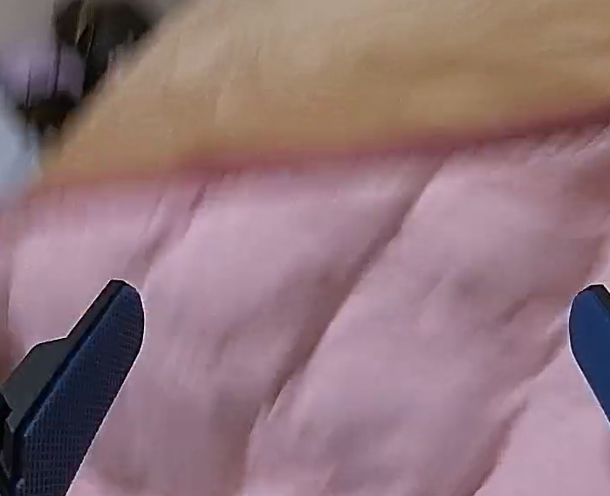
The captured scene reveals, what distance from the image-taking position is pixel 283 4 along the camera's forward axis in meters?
0.954

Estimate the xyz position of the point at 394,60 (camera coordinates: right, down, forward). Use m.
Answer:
(0.098, -0.205, 0.559)

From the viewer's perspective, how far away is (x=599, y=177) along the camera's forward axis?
0.292m

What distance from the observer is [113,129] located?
0.889 metres

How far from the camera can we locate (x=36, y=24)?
6.523 feet

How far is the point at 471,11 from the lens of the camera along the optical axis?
1.808 feet

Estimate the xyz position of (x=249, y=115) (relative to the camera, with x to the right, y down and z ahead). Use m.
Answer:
(-0.071, -0.163, 0.650)

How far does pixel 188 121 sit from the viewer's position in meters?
0.738

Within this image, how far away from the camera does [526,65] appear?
1.402 feet

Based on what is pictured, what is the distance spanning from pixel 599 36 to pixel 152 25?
2.076m

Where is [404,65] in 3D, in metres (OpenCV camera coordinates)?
(0.106, -0.193, 0.541)

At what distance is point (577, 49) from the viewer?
40.6 cm

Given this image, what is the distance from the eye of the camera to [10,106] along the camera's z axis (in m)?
1.576
